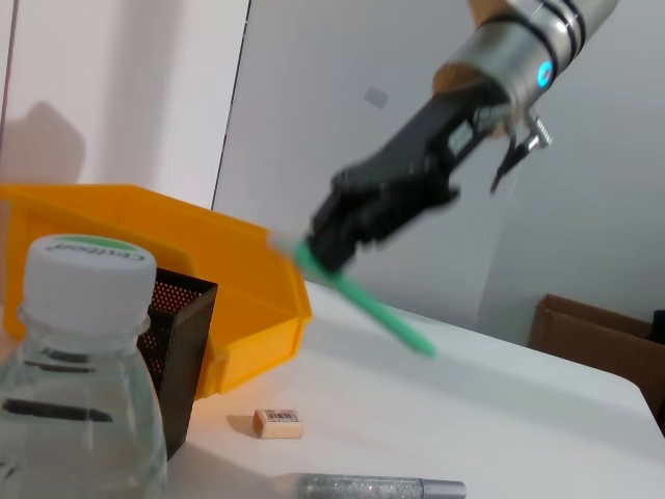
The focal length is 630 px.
[request] Pixel (509, 475) — depth?
[reply] 47.1 centimeters
[request] Answer this for the image: pixel (453, 372) closer to the camera than pixel (437, 258)?
[reply] yes
[request] Is pixel (214, 378) located more distant from the camera compared to pixel (646, 120)?
[reply] no
[request] Figure out whether pixel (150, 125) or pixel (485, 256) is nearer the camera.
[reply] pixel (150, 125)
[request] Measure how far pixel (150, 125) and pixel (509, 475) are from each other.
[reply] 51.6 centimeters
